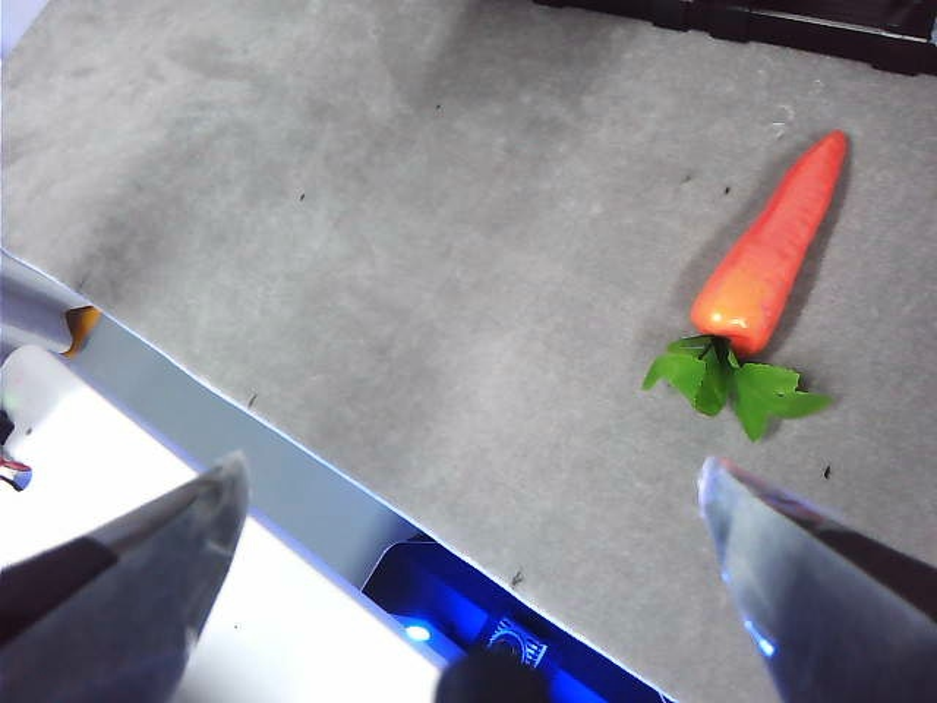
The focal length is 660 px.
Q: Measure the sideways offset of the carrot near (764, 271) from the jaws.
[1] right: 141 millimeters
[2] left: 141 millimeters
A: [1]
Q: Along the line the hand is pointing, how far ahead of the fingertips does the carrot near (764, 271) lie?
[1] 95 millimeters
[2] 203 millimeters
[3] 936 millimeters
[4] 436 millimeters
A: [2]
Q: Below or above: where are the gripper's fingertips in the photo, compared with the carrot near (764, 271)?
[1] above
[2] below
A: [2]
